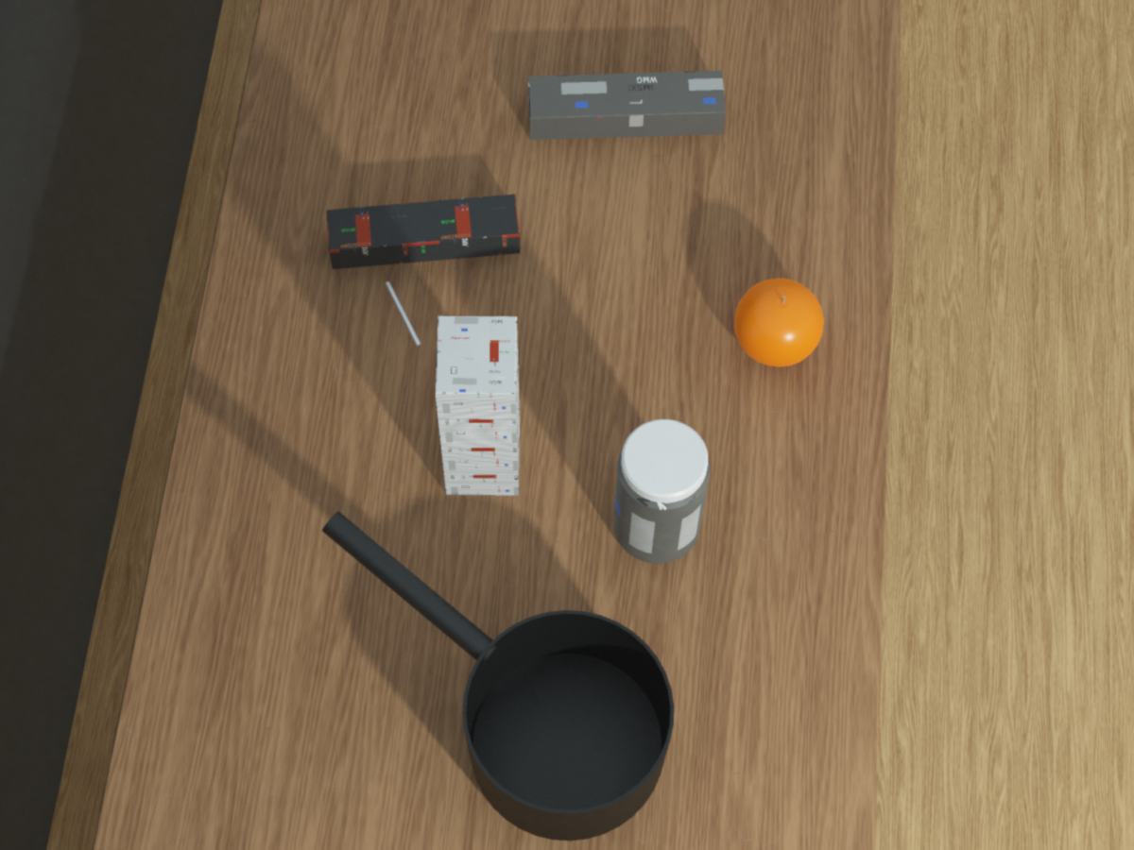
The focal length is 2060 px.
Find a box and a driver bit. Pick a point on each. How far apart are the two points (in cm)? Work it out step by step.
Box: pixel (626, 105), depth ≈ 196.8 cm
Driver bit: pixel (403, 314), depth ≈ 190.4 cm
Difference in the image plane ≈ 29.2 cm
Depth difference = 196.8 - 190.4 = 6.4 cm
Straight-line distance = √(difference in the image plane² + depth difference²) = √(29.2² + 6.4²) = 29.9 cm
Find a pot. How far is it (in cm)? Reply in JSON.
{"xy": [548, 706], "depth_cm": 174.3}
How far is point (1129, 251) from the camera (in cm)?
274.2
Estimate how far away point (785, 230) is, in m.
1.953
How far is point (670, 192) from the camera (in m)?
1.971
